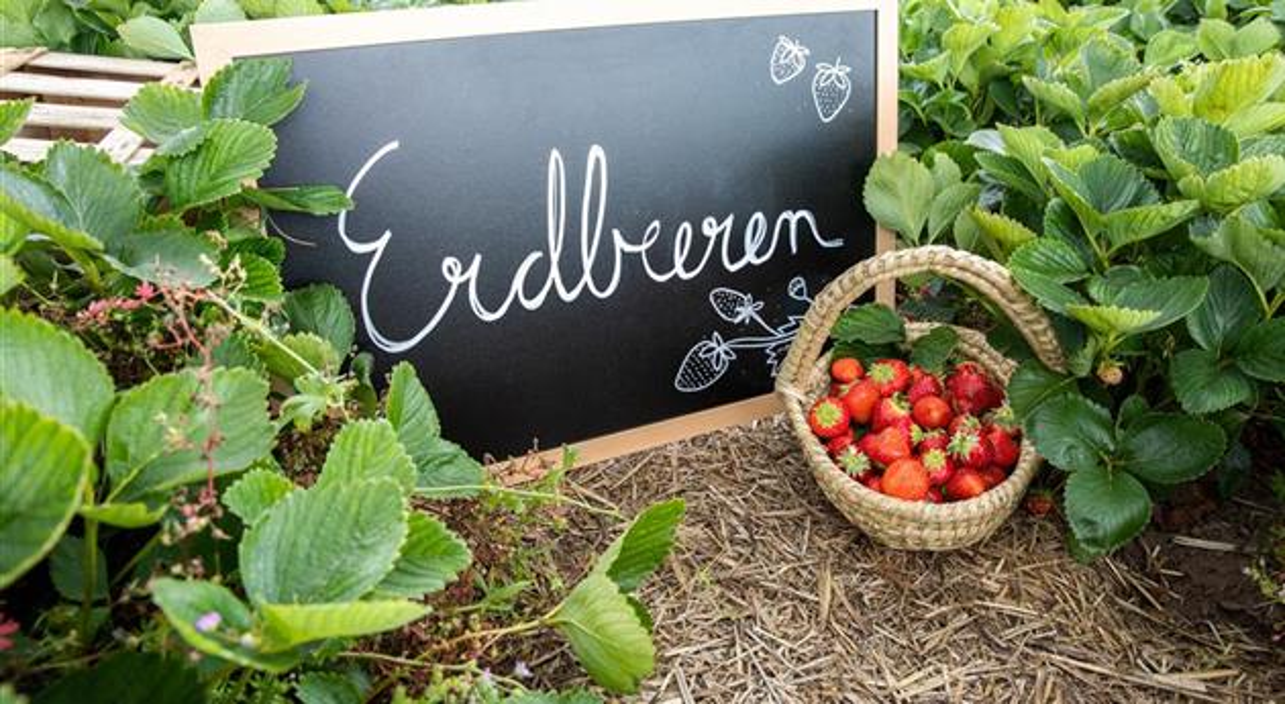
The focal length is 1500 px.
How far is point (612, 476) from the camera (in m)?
1.558
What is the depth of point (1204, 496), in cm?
152.8
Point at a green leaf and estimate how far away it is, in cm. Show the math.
Location: (331, 621)
Edges: (264, 629), (427, 611)
Apparent size = √((427 − 264)² + (629 − 611)²) = 164 px
Real size ≈ 9.4 cm
Distance = focal length × real size ÷ apparent size = 1500 × 9.4 ÷ 164 = 86.0 cm
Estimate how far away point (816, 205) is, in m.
1.554
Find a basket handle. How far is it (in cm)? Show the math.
Location: (908, 266)
Edges: (800, 325), (1024, 292)
Apparent size = √((1024 − 800)² + (325 − 292)²) = 226 px
Real size ≈ 21.4 cm
Distance = focal length × real size ÷ apparent size = 1500 × 21.4 ÷ 226 = 142.0 cm
